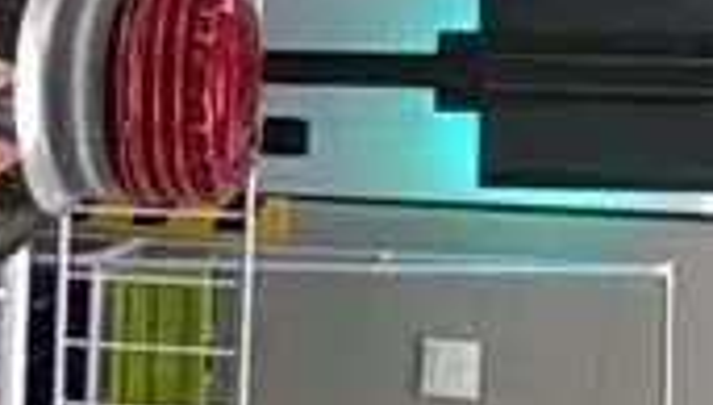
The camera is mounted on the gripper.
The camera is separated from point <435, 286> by 2.0 m.
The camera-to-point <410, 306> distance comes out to 2.0 m.
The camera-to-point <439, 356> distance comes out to 2.0 m.
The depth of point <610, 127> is 1.3 m.
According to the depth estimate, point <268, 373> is 2.0 m from the camera.
